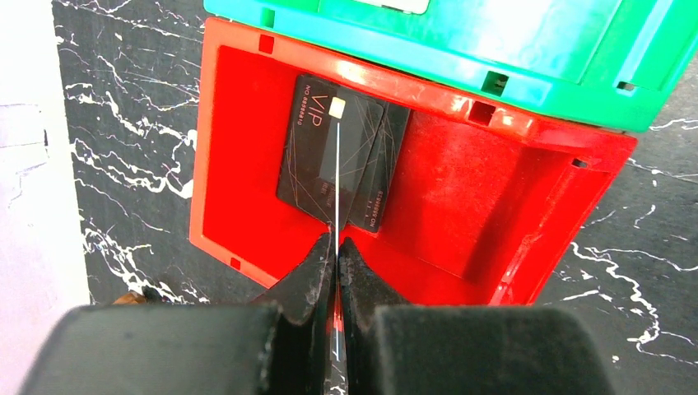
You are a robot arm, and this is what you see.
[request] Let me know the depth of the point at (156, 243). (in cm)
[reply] The depth of the point at (156, 243) is 35.4 cm.
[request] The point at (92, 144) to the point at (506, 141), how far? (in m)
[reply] Measured point to point, the point at (92, 144) and the point at (506, 141) are 0.375 m apart.
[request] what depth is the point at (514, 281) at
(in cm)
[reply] The distance from the camera to the point at (514, 281) is 16.1 cm.
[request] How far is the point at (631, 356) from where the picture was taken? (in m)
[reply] The depth of the point at (631, 356) is 0.191 m.
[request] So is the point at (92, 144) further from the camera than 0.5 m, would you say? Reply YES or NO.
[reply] NO.
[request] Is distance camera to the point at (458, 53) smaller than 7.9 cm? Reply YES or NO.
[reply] NO.
